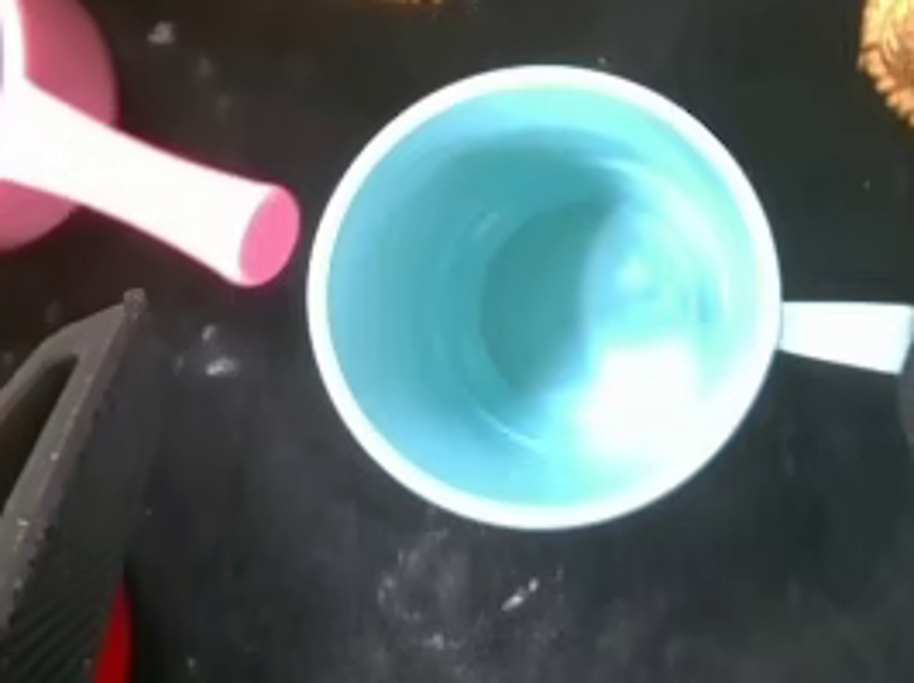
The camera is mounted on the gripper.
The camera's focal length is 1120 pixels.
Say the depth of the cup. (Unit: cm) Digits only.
27.9
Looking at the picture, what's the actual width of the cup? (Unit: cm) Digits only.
7.9
